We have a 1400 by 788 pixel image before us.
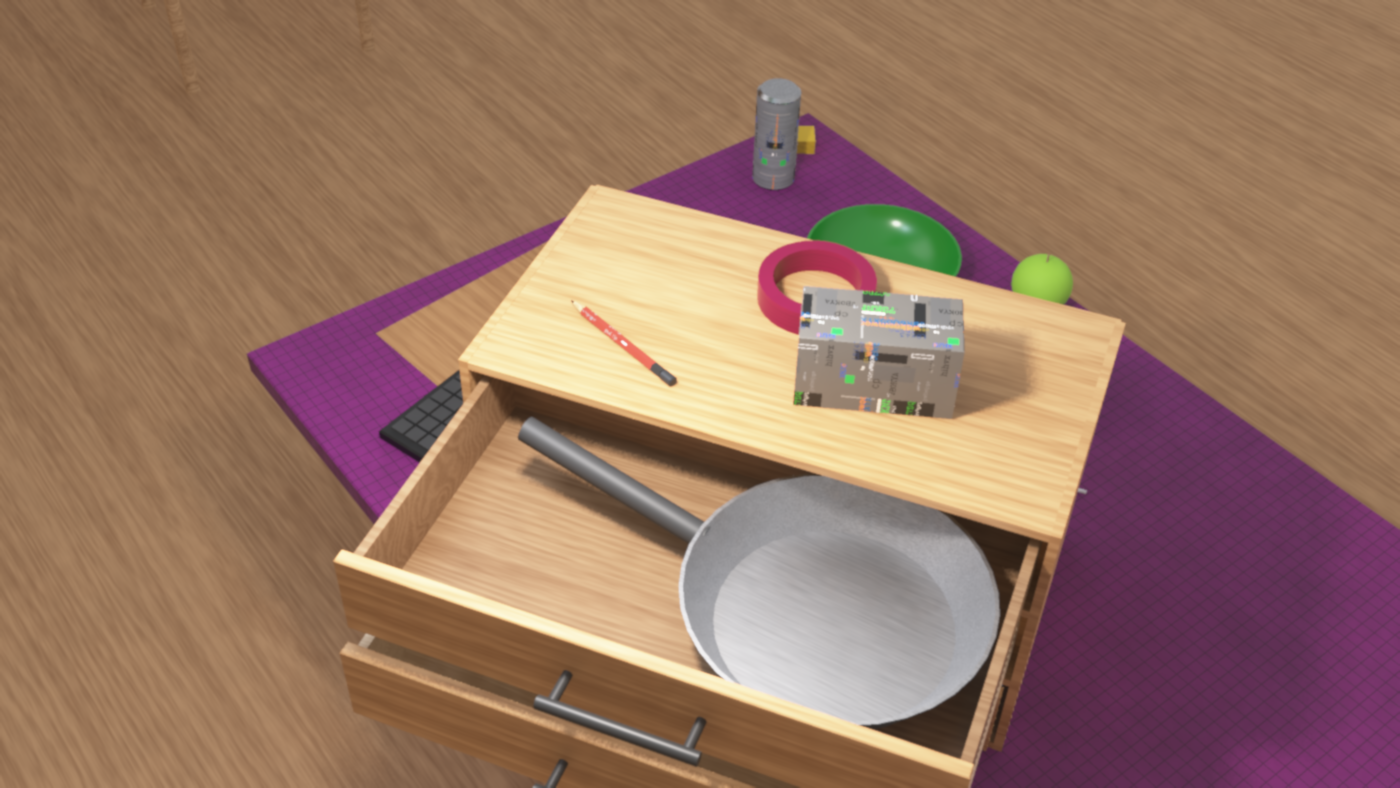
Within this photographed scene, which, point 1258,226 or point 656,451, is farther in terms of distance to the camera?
point 1258,226

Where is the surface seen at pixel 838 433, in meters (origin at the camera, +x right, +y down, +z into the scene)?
(0.109, 0.031, 1.201)

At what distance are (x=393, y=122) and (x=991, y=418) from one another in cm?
215.1

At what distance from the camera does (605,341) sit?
1.273 metres

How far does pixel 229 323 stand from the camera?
8.700ft

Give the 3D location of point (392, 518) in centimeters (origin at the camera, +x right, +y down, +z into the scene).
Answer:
(-23.5, 9.5, 116.4)

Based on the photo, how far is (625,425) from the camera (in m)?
1.303

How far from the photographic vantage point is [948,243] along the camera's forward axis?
69.96 inches

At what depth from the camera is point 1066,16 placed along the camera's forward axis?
11.368 ft

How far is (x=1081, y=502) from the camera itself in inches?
60.45

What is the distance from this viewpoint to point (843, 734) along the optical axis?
39.88 inches

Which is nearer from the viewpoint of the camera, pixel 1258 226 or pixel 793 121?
pixel 793 121

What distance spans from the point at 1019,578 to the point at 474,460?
462mm

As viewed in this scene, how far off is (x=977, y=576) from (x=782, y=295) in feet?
0.949

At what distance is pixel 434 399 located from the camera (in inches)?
62.98

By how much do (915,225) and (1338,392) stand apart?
1150 mm
